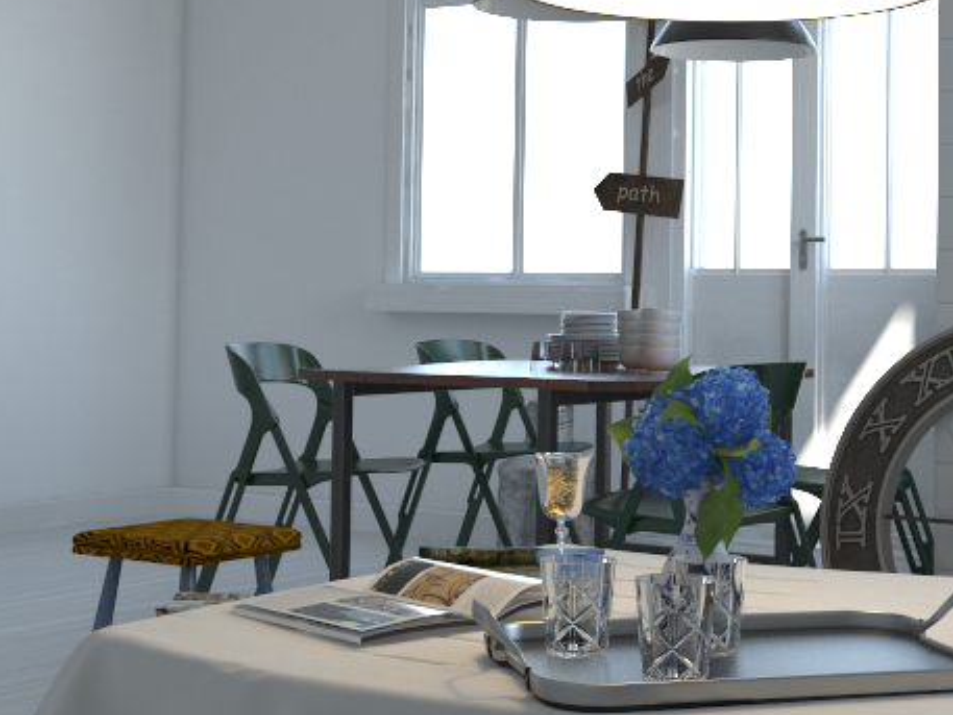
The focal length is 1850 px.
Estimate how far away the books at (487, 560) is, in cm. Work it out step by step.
Opposite edges: (418, 556), (539, 556)
Actual span ≈ 18.8 cm
Apparent span = 539 - 418 = 121 px
Depth = focal length · actual span / apparent span = 1850 · 18.8 / 121 = 287.4 cm
